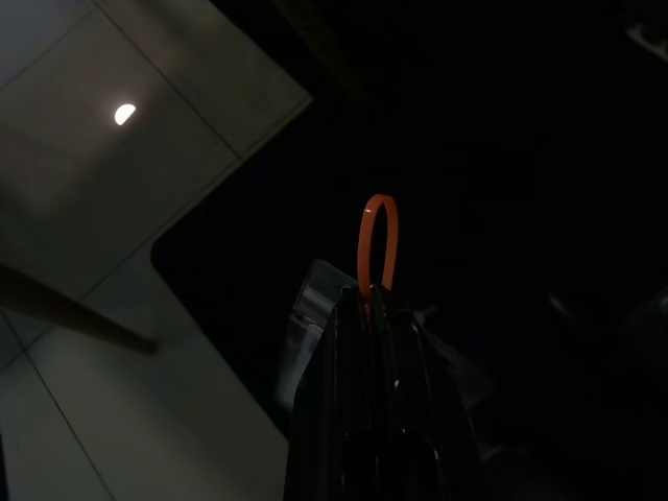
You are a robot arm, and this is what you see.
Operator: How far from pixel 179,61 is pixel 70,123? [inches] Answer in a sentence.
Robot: Measured point to point, pixel 70,123 and pixel 179,61 are 10.9 inches apart.
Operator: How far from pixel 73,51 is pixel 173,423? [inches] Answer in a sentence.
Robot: Measured point to point, pixel 173,423 and pixel 73,51 are 34.2 inches apart.
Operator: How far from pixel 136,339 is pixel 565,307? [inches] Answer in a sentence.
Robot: Measured point to point, pixel 565,307 and pixel 136,339 are 28.7 inches apart.
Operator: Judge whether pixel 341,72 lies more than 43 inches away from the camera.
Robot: No.
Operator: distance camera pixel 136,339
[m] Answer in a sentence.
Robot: The camera sees pixel 136,339 at a depth of 0.727 meters.
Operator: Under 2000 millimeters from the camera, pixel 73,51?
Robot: Yes.
